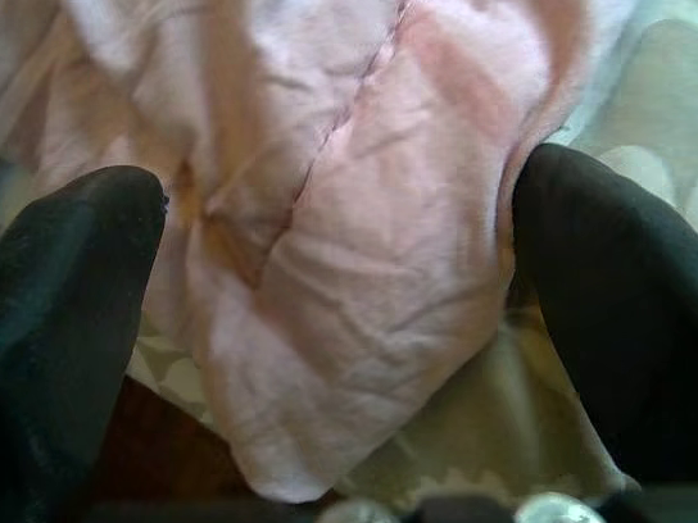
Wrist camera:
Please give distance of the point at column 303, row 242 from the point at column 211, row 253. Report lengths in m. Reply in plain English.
Measured in 3D, the distance from the point at column 303, row 242 to the point at column 211, row 253 is 0.025 m.
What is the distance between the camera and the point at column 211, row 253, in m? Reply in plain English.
The point at column 211, row 253 has a depth from the camera of 0.109 m.
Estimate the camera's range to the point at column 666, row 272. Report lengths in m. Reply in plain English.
Seen from the camera, the point at column 666, row 272 lies at a depth of 0.063 m.
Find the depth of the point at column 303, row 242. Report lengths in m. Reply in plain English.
Seen from the camera, the point at column 303, row 242 lies at a depth of 0.096 m.
